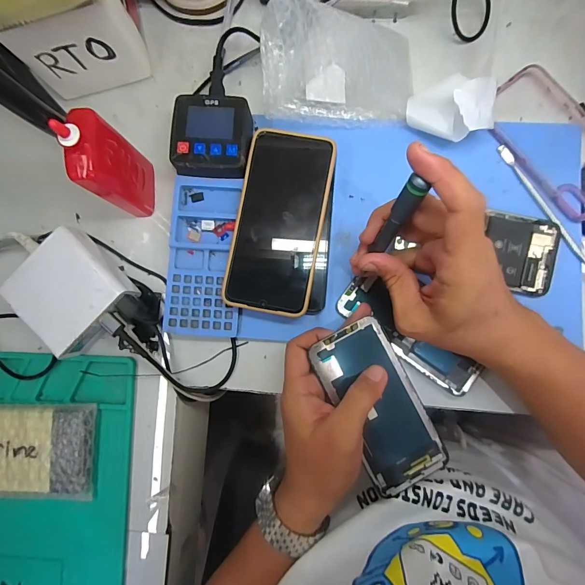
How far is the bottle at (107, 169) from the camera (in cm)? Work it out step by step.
Edges: (48, 119), (153, 212)
Physical size ≈ 12.1 cm
Size in the image = √((153 - 48)² + (212 - 119)²) = 140 px
Focal length ≈ 350 px
Depth = focal length × physical size / size in the image = 350 × 12.1 / 140 = 30.2 cm
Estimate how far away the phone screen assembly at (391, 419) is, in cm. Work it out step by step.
Edges: (336, 331), (418, 481)
Physical size ≈ 14.4 cm
Size in the image = √((418 - 336)² + (481 - 331)²) = 171 px
Depth = focal length × physical size / size in the image = 350 × 14.4 / 171 = 29.5 cm
